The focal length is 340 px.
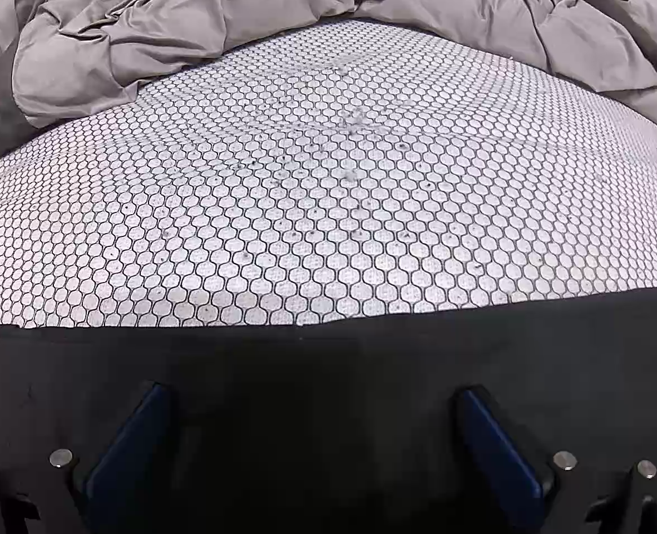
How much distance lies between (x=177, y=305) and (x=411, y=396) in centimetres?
11.2

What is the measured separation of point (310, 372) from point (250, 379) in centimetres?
2.3

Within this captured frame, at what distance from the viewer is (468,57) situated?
0.33 meters

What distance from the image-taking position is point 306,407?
0.385ft

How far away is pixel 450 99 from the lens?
27.1 centimetres

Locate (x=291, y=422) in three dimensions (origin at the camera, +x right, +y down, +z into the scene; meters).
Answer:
(-0.013, 0.055, 0.114)

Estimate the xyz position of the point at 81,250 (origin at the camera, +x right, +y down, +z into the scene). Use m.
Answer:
(-0.146, -0.013, 0.168)

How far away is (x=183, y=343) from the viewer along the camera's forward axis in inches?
5.23

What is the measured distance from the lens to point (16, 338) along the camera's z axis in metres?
0.13

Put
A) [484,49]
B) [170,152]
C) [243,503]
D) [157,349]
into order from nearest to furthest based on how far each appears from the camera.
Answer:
[243,503] → [157,349] → [170,152] → [484,49]

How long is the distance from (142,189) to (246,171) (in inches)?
2.69

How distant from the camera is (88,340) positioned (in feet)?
0.44

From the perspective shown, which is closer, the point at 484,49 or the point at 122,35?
the point at 122,35

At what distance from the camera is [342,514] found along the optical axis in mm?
93

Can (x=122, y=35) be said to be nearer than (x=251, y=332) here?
No

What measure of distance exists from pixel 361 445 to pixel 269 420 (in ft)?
0.11

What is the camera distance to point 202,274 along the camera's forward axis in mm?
164
